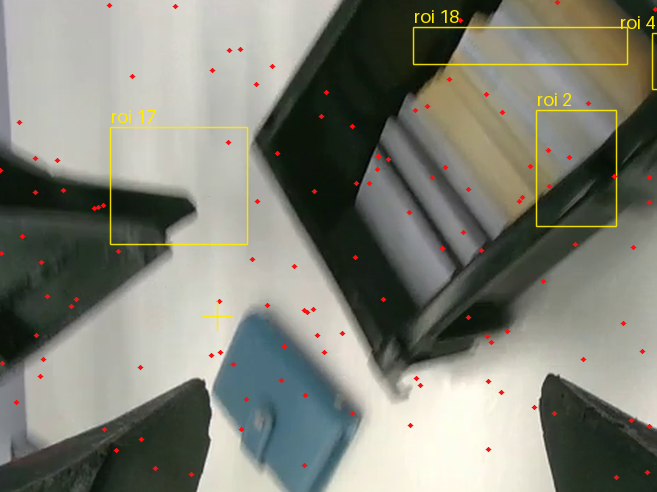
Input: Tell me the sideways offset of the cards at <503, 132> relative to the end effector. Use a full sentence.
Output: The lateral offset of the cards at <503, 132> from the gripper fingertips is 2 in right.
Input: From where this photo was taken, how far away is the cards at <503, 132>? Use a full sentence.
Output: From the viewpoint of this photo, the cards at <503, 132> is 9 in away.
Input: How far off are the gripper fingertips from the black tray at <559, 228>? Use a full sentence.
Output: From the fingertips, the distance to the black tray at <559, 228> comes to 3 in.
